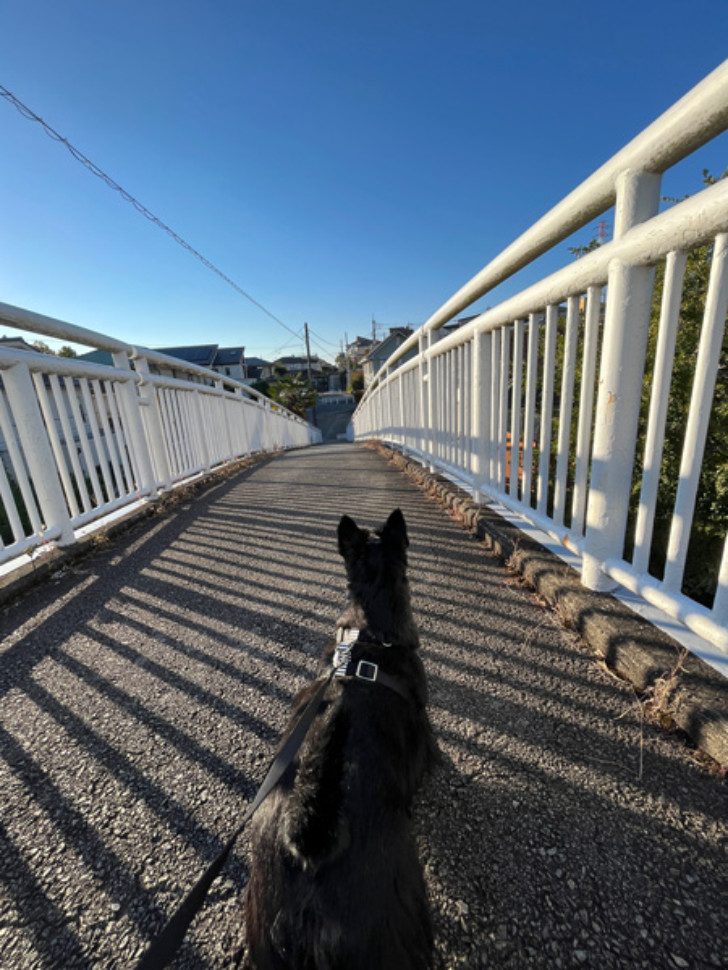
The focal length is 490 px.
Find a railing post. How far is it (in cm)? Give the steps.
Location: (618, 385)
Edges: (599, 589), (641, 172)
Apparent size = sqrt((641 - 599)^2 + (589 - 172)^2) = 419 px
Real size: about 90.3 cm
Depth = focal length * real size / apparent size = 490 * 90.3 / 419 = 105.6 cm
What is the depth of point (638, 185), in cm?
95.7
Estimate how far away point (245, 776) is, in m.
0.904
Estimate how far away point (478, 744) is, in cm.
93.8
